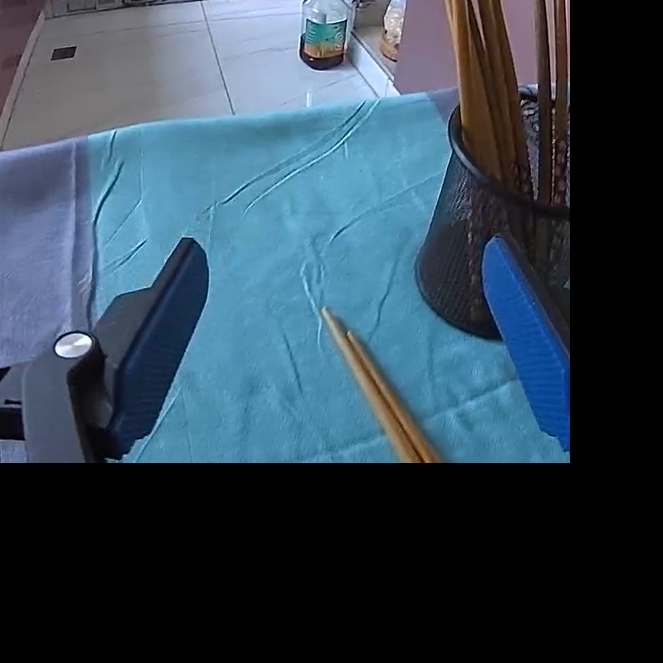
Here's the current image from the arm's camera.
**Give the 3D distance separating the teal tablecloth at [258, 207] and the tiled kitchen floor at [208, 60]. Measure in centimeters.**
166.2 cm

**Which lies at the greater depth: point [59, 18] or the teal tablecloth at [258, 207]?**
point [59, 18]

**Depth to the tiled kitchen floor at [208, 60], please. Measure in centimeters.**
182.9 cm

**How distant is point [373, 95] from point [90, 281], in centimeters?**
157.6 cm

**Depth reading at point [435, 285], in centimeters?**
25.6 cm

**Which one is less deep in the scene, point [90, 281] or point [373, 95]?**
point [90, 281]

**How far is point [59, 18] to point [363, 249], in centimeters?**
230.7 cm

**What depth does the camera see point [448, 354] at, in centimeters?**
24.9 cm

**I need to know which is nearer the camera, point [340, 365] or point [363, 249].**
point [340, 365]

